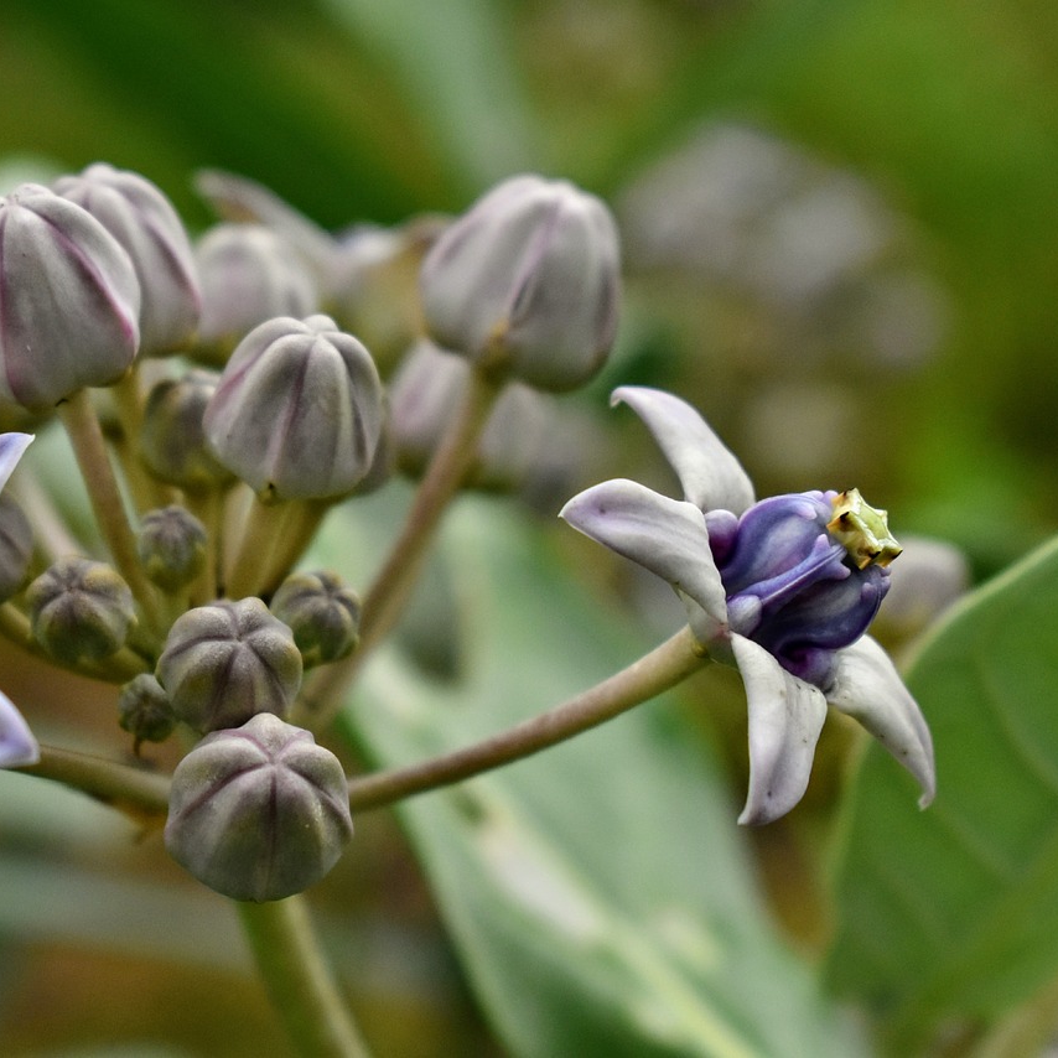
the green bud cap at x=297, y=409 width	14 mm
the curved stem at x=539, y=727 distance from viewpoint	192 mm
